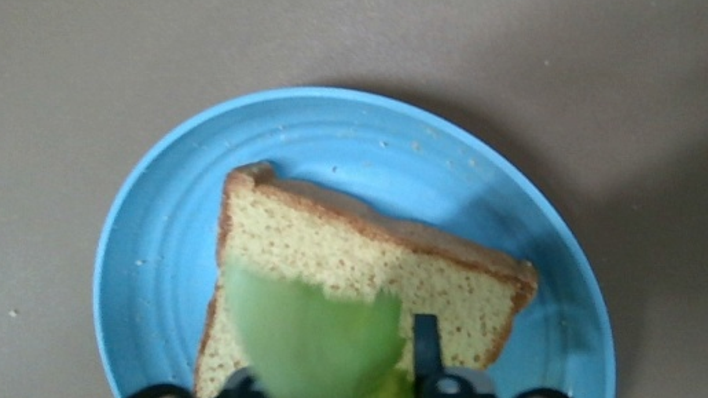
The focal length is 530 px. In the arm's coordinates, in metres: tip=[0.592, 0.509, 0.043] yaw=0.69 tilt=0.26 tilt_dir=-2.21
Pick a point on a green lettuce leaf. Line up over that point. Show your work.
Green lettuce leaf: pixel (323, 355)
Spot straight below the gripper: (369, 346)
Gap right in the picture ≈ -0.006 m
Gap up in the picture ≈ 0.010 m
Picture right, in the arm's axes = (cos(yaw), sin(yaw)) = (cos(0.69), sin(0.69)) = (0.771, 0.637)
Picture up, in the arm's axes = (-sin(yaw), cos(yaw)) = (-0.637, 0.771)
Move = gap right · picture right + gap up · picture up = -0.006 · (0.771, 0.637) + 0.010 · (-0.637, 0.771) = (-0.011, 0.004) m
New position = tip + move = (0.592, 0.509) + (-0.011, 0.004) = (0.581, 0.513) m
Length of the move = √((-0.011)² + 0.004²) = 0.012 m
Lined up before moving (within 0.02 m)? 0.012 < 0.02, so yes
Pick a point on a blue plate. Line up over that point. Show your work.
Blue plate: pixel (369, 146)
Spot straight below the gripper: (369, 346)
Gap right in the picture ≈ -0.010 m
Gap up in the picture ≈ 0.057 m
Picture right, in the arm's axes = (cos(yaw), sin(yaw)) = (cos(0.69), sin(0.69)) = (0.771, 0.637)
Picture up, in the arm's axes = (-sin(yaw), cos(yaw)) = (-0.637, 0.771)
Move = gap right · picture right + gap up · picture up = -0.010 · (0.771, 0.637) + 0.057 · (-0.637, 0.771) = (-0.044, 0.038) m
New position = tip + move = (0.592, 0.509) + (-0.044, 0.038) = (0.548, 0.547) m
Length of the move = √((-0.044)² + 0.038²) = 0.058 m
Lined up before moving (within 0.02 m)? 0.058 ≥ 0.02, so no
